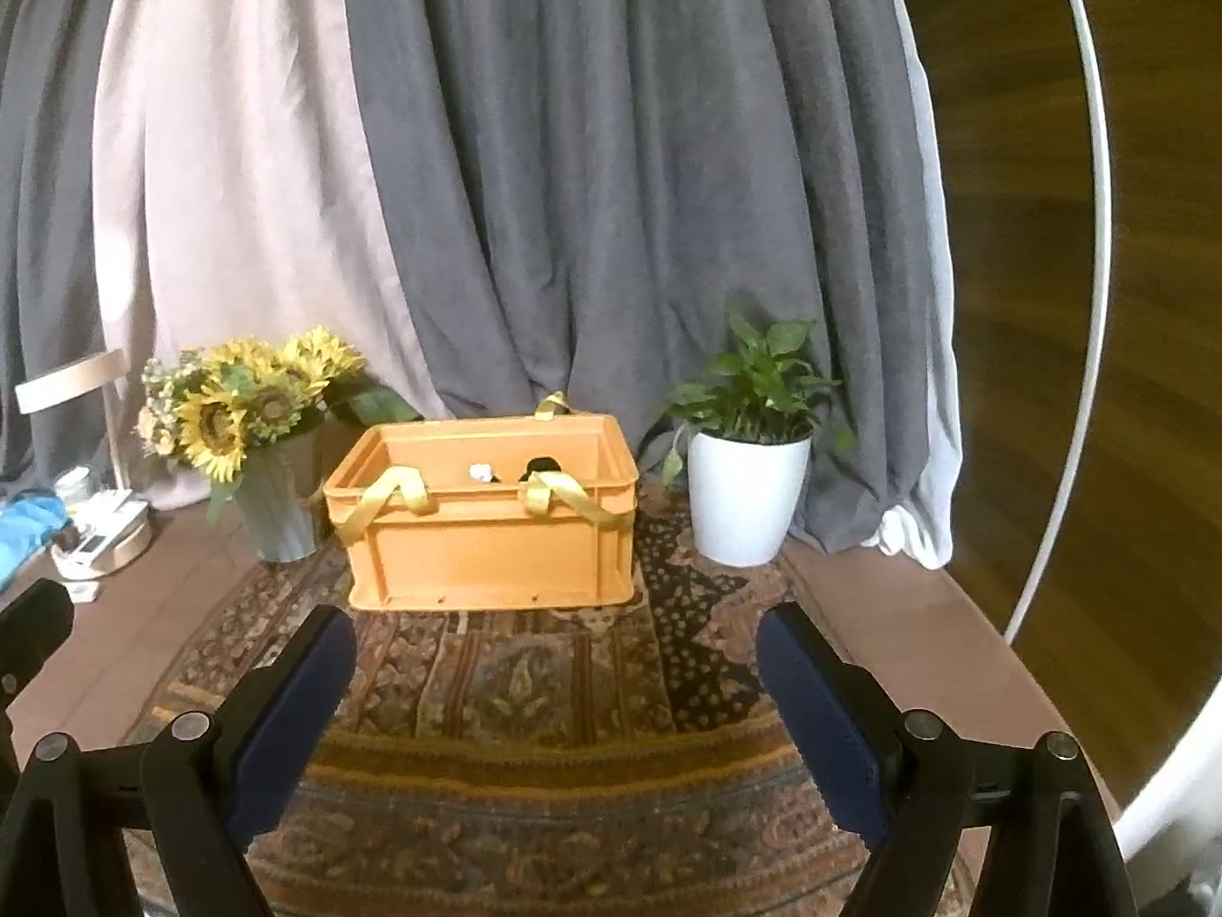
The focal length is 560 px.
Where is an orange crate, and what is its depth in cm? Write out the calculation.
Location: (493, 551)
Opposite edges: (334, 522), (636, 508)
Span in pixels = sqrt((636 - 334)^2 + (522 - 508)^2) = 302 px
Actual span ≈ 28.2 cm
Distance from the camera = focal length * actual span / span in pixels = 560 * 28.2 / 302 = 52.3 cm
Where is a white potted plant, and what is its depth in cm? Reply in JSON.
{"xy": [747, 496], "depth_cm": 56.3}
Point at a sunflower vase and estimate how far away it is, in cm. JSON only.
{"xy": [277, 505], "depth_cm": 59.5}
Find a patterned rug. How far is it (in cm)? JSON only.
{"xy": [539, 736], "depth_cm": 39.8}
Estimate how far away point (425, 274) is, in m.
0.661
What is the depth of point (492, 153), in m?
0.581
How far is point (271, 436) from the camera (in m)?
0.499
